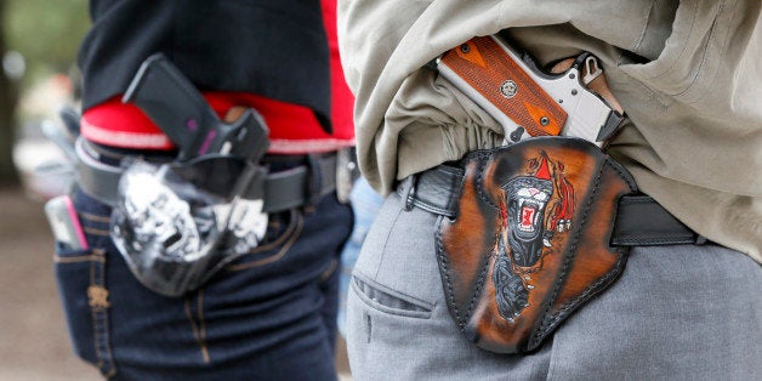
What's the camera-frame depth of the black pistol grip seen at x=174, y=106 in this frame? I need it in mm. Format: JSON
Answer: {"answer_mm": 1289}
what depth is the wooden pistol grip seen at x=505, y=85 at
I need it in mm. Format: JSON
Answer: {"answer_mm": 1012}
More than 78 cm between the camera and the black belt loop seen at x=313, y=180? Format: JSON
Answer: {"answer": true}
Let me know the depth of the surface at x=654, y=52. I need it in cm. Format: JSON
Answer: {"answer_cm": 97.6}
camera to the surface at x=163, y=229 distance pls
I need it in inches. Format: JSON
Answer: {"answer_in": 51.0}
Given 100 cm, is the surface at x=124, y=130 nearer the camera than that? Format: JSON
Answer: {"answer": false}
